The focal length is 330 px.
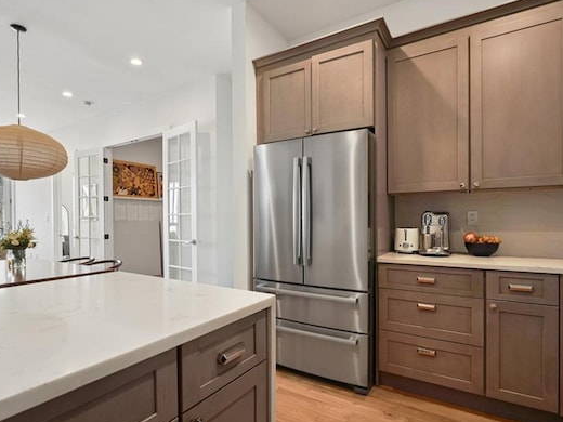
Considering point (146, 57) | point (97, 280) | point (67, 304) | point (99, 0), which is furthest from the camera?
point (146, 57)

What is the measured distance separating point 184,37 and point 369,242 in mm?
2554

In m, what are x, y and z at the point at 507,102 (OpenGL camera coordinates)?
(1.44, 0.70, -2.26)

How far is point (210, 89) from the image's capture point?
4.02 m

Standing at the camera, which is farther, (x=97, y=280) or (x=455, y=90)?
(x=455, y=90)

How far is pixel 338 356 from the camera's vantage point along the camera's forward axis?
2.30m

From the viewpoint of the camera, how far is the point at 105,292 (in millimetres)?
1231

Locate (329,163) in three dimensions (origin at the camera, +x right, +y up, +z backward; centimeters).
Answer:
(33, 32, -234)

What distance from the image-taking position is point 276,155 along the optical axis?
2541mm

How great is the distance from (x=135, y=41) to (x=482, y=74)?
9.72 ft

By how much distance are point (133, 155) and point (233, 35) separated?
409 centimetres

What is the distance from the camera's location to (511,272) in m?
1.99

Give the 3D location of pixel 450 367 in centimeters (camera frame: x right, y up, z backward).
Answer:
(105, -97, -212)

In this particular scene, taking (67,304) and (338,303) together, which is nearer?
(67,304)

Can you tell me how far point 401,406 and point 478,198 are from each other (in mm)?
1566

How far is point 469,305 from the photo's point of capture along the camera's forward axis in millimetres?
2078

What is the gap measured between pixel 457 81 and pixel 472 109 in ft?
0.73

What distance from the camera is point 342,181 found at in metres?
2.29

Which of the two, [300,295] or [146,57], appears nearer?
[300,295]

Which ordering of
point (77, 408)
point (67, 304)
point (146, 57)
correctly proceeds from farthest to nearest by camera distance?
point (146, 57)
point (67, 304)
point (77, 408)

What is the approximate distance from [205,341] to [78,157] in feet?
17.9

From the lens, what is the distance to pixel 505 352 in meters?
1.99

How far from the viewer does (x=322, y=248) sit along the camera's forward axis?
2.36m
